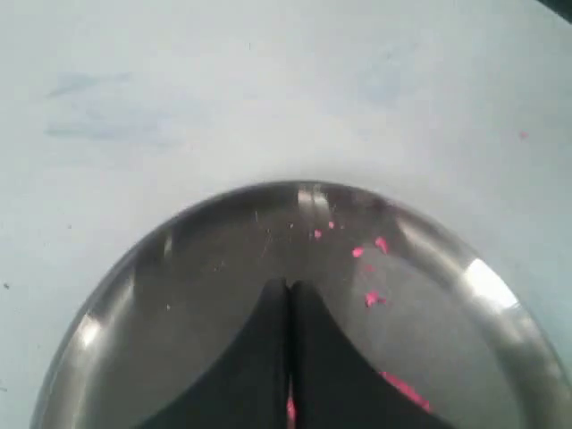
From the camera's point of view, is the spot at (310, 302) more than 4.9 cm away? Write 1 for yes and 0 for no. 1
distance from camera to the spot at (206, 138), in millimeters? 296 mm
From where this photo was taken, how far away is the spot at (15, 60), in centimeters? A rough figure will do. 29 cm
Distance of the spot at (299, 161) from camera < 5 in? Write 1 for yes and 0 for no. 0
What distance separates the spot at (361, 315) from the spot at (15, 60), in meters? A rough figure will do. 0.27 m
